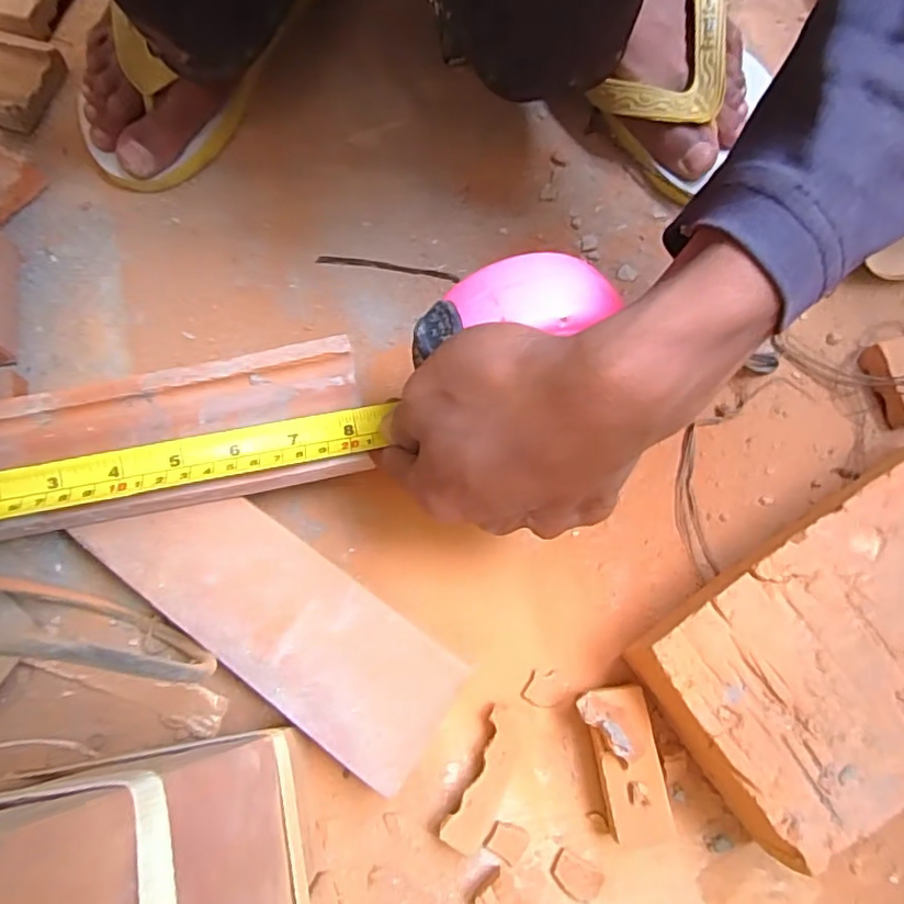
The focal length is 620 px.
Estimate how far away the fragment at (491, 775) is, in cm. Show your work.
Edge pixels: (513, 710), (453, 849)
True size ≈ 6.8 cm
Size in the image = √((513 − 453)² + (849 − 710)²) = 151 px
Distance from the camera = focal length × true size / size in the image = 620 × 6.8 / 151 = 27.9 cm
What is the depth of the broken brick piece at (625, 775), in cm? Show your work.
Edge pixels: (605, 687), (649, 846)
True size ≈ 7.2 cm
Size in the image = √((649 − 605)² + (846 − 687)²) = 165 px
Distance from the camera = focal length × true size / size in the image = 620 × 7.2 / 165 = 27.1 cm
